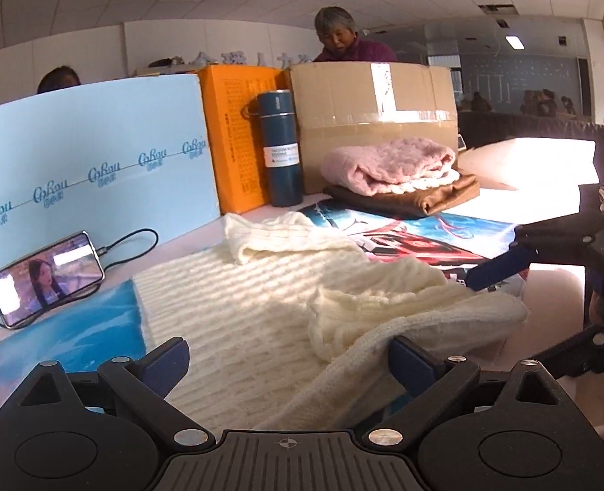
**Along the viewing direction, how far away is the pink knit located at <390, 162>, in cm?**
54.0cm.

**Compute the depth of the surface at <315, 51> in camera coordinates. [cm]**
498.1cm.

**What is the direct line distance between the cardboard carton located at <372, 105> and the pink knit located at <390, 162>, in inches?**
8.0in.

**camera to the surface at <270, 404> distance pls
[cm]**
16.4cm.

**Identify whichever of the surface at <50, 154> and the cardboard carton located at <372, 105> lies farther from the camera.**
The cardboard carton located at <372, 105>.

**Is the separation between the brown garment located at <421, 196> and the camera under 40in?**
Yes.

